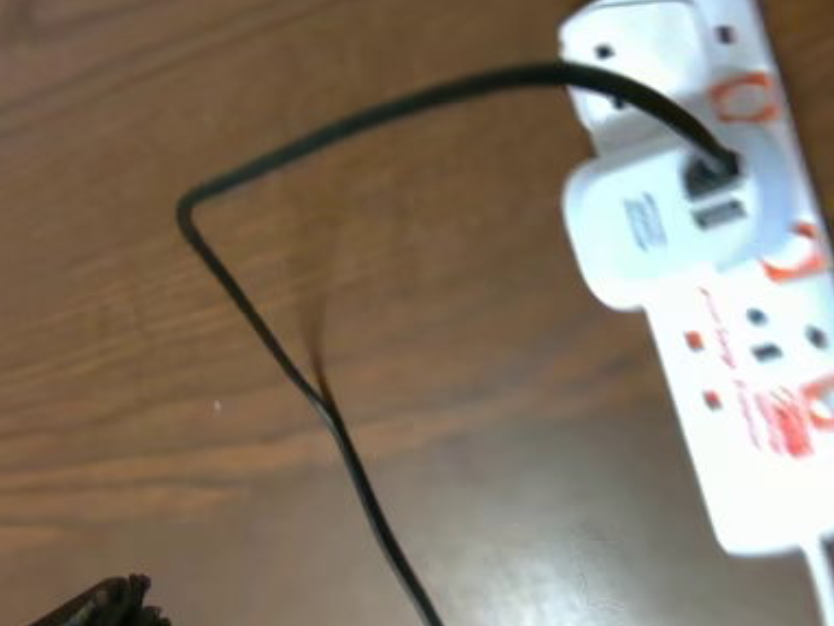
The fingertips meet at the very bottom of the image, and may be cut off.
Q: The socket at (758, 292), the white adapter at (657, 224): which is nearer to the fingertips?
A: The white adapter.
